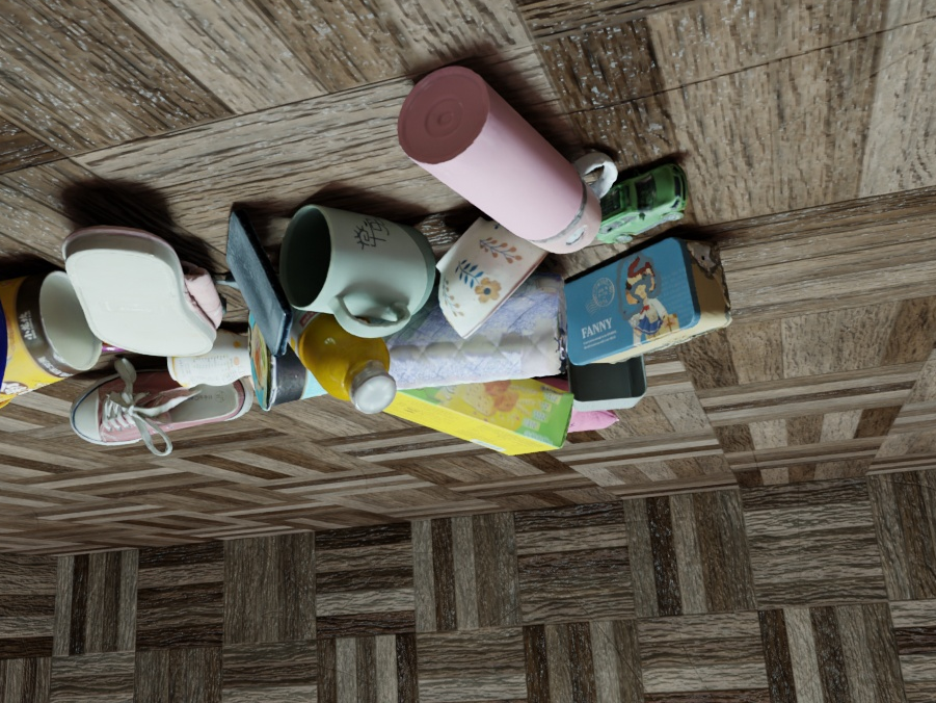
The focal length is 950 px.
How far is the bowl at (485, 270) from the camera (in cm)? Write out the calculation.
Edge pixels: (533, 243), (452, 327)
Actual size across the line of sight ≈ 9.7 cm
Size in the image = √((533 - 452)² + (327 - 243)²) = 117 px
Distance = focal length × actual size / size in the image = 950 × 9.7 / 117 = 78.8 cm
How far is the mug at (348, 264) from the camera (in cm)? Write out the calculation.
Edge pixels: (279, 271), (436, 271)
Actual size across the line of sight ≈ 12.6 cm
Size in the image = 436 - 279 = 157 px
Distance = focal length × actual size / size in the image = 950 × 12.6 / 157 = 76.2 cm
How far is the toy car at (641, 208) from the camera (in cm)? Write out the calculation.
Edge pixels: (596, 237), (688, 195)
Actual size across the line of sight ≈ 7.8 cm
Size in the image = √((688 - 596)² + (237 - 195)²) = 101 px
Distance = focal length × actual size / size in the image = 950 × 7.8 / 101 = 73.4 cm
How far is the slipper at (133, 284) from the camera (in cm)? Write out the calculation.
Edge pixels: (75, 293), (219, 294)
Actual size across the line of sight ≈ 12.4 cm
Size in the image = √((219 - 75)² + (294 - 293)²) = 144 px
Distance = focal length × actual size / size in the image = 950 × 12.4 / 144 = 81.8 cm
